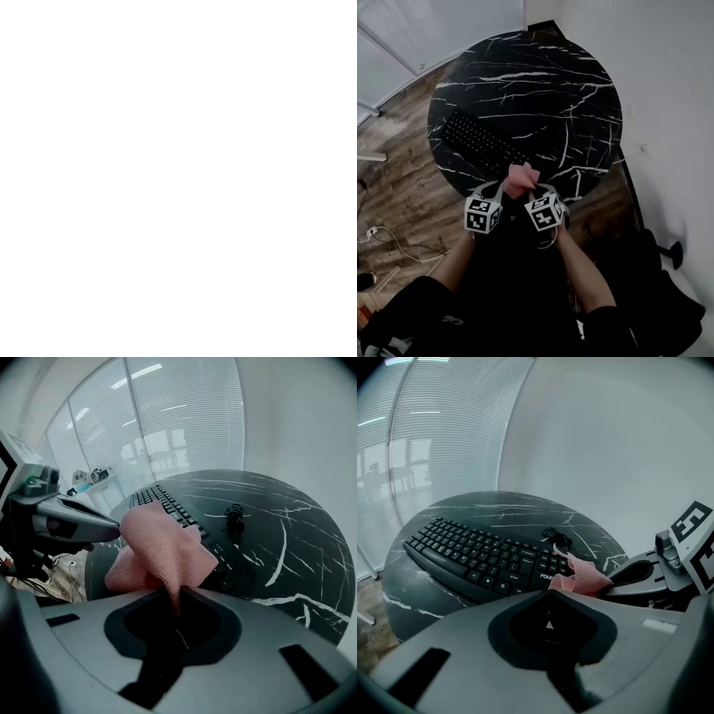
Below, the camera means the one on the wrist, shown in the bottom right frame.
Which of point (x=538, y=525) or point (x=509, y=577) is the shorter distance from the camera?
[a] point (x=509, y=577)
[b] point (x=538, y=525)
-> [a] point (x=509, y=577)
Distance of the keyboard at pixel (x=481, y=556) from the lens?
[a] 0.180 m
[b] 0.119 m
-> [a] 0.180 m
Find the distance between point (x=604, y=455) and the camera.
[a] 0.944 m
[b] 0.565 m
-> [b] 0.565 m
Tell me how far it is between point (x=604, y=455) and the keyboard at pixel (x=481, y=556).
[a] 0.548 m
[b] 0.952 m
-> [b] 0.952 m
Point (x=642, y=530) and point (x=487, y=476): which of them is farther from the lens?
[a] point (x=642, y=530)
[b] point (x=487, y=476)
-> [b] point (x=487, y=476)
